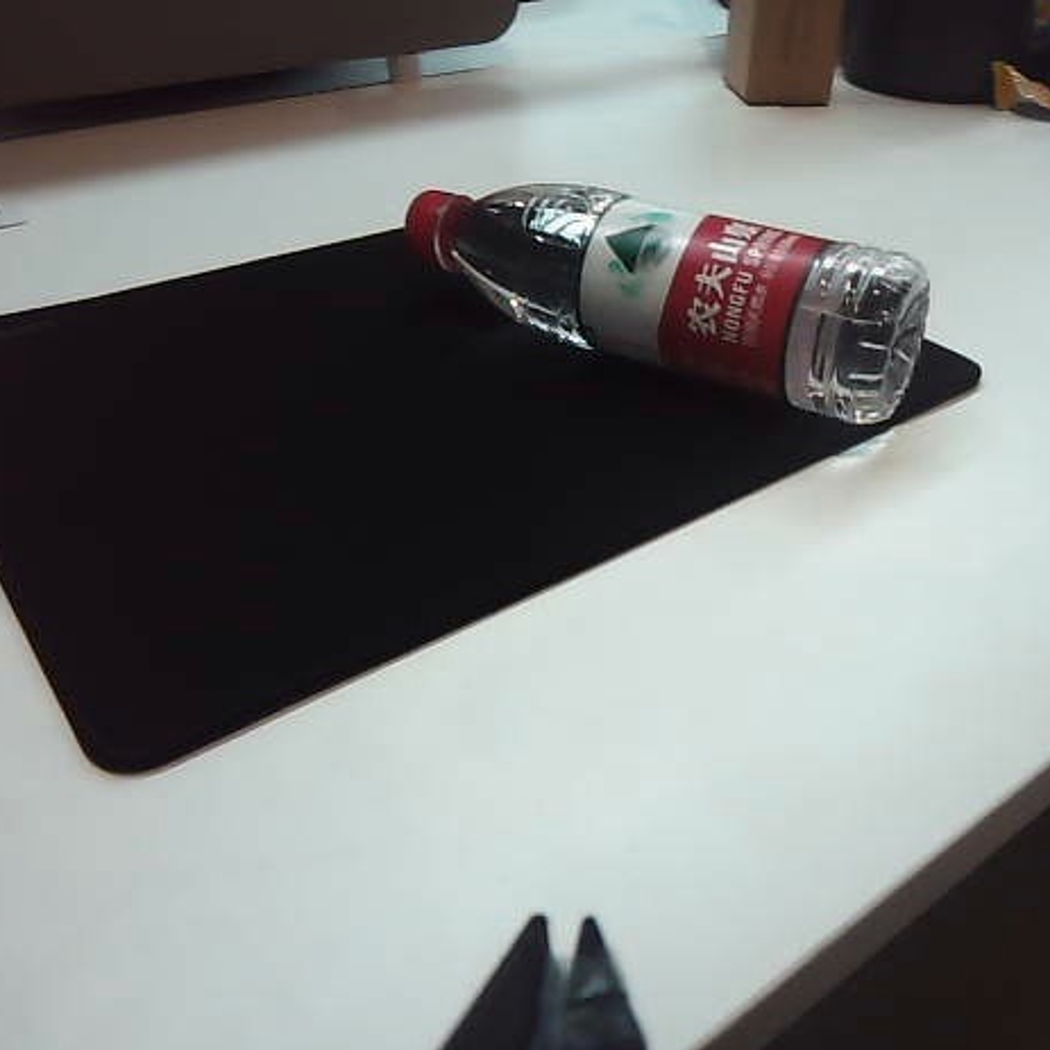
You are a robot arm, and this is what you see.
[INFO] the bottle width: 2.3 inches
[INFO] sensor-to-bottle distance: 14.4 inches
